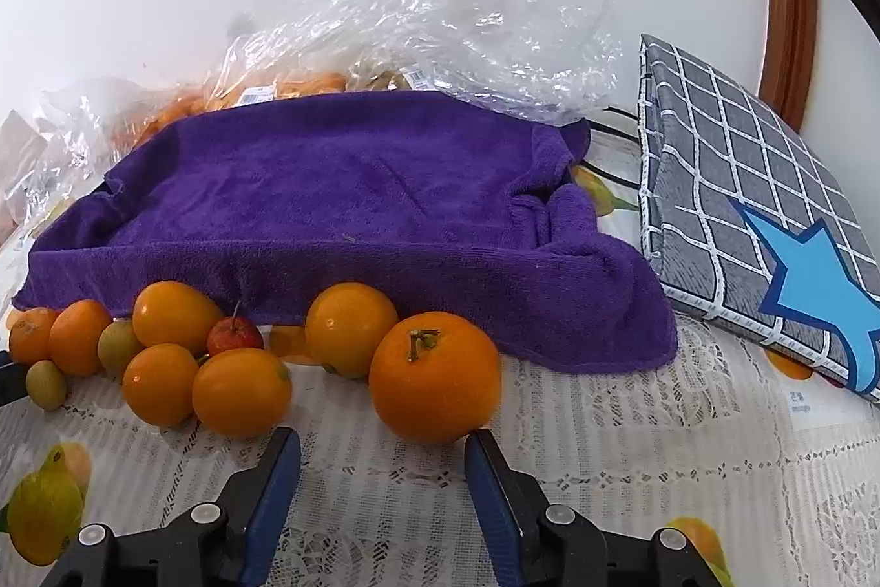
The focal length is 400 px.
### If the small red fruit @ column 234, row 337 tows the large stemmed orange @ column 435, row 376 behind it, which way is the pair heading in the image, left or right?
left

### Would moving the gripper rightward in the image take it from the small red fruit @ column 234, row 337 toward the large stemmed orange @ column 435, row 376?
yes

